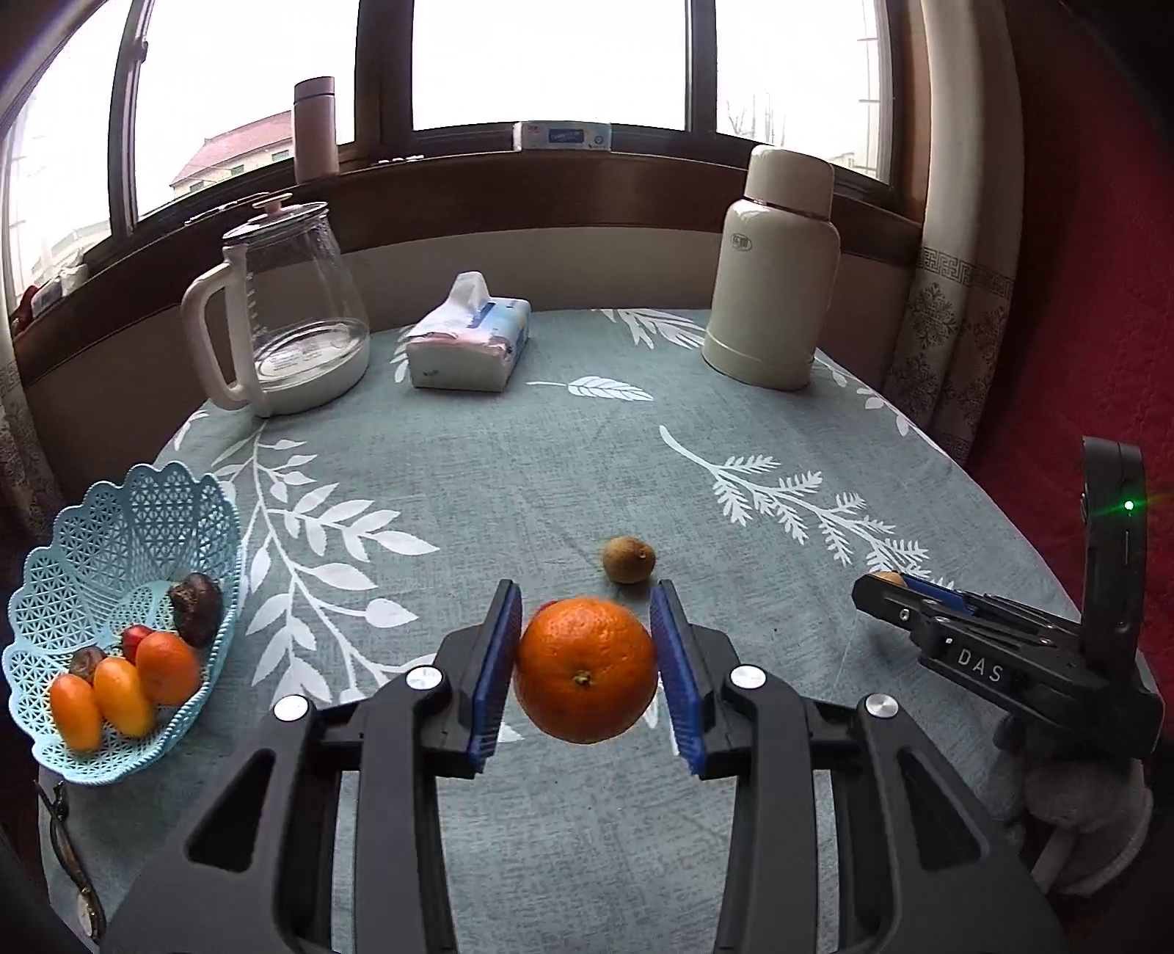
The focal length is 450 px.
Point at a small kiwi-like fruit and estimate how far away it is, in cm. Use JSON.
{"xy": [627, 559], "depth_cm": 23.0}
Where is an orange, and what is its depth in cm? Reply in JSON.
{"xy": [583, 671], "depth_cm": 9.5}
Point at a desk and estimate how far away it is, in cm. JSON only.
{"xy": [512, 471], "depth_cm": 30.6}
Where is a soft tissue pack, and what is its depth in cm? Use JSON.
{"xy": [468, 346], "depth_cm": 37.2}
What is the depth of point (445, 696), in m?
0.073
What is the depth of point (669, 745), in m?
0.170
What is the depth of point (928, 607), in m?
0.144
